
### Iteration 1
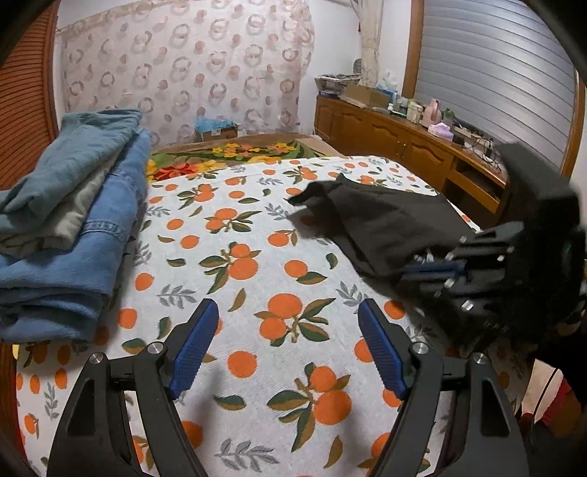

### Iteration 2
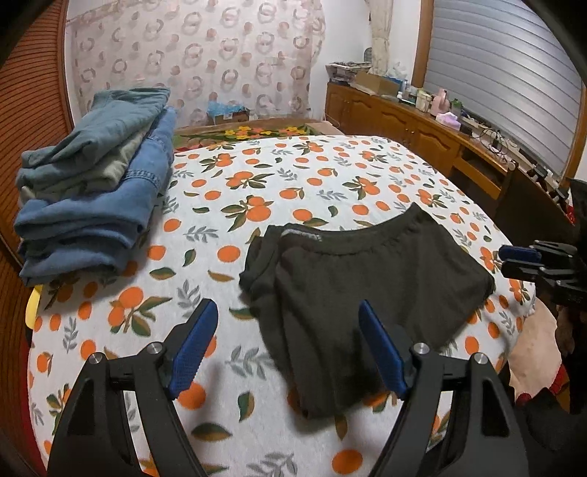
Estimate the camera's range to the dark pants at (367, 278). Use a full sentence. The estimated depth of the dark pants at (367, 278) from the camera is 16.2 cm.
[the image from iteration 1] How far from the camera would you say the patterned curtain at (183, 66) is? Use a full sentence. In camera coordinates, the patterned curtain at (183, 66) has a depth of 124.0 cm.
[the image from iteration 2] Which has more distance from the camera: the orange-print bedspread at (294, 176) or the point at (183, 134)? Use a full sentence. Depth comparison of the point at (183, 134) and the orange-print bedspread at (294, 176): the farther is the point at (183, 134).
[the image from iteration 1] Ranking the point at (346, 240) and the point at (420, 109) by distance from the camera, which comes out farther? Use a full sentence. Looking at the point at (346, 240) and the point at (420, 109), the one further back is the point at (420, 109).
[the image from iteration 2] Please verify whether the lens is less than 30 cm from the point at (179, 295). Yes
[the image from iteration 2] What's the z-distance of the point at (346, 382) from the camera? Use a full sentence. The point at (346, 382) sits 11.0 cm from the camera.
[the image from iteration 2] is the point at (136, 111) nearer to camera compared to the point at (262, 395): No
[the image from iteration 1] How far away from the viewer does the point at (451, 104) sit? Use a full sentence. The image puts the point at (451, 104) at a depth of 111.6 cm.
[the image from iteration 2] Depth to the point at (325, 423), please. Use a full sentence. In camera coordinates, the point at (325, 423) has a depth of 10.9 cm.
